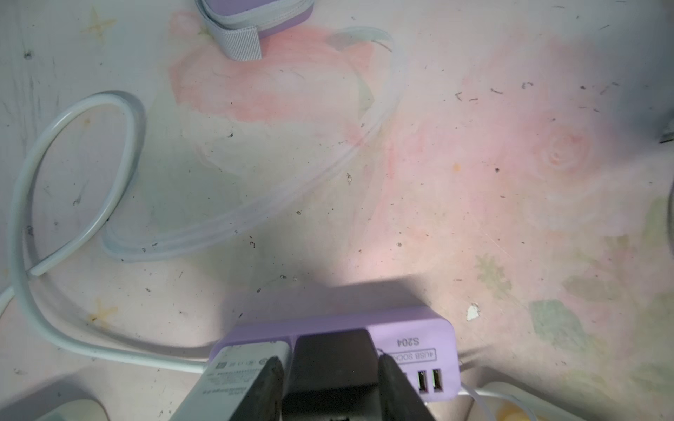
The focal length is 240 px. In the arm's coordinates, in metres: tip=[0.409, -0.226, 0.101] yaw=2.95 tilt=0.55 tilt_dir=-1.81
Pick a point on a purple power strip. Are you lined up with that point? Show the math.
Purple power strip: at (410, 334)
Going straight down, the gripper lands at: (326, 306)
Error right in the image ≈ 0.052 m
Error up in the image ≈ -0.009 m
Image right, in the arm's axes = (cos(yaw), sin(yaw)) = (cos(2.95), sin(2.95)) = (-0.982, 0.190)
Image up, in the arm's axes = (-sin(yaw), cos(yaw)) = (-0.190, -0.982)
Move = error right × image right + error up × image up = 0.052 × (-0.982, 0.190) + (-0.009) × (-0.190, -0.982) = (-0.049, 0.019) m
New position = tip + move = (0.409, -0.226) + (-0.049, 0.019) = (0.360, -0.207) m
Distance to move = √((-0.049)² + 0.019²) = 0.053 m
Lined up (within 0.02 m)? 0.053 ≥ 0.02, so no
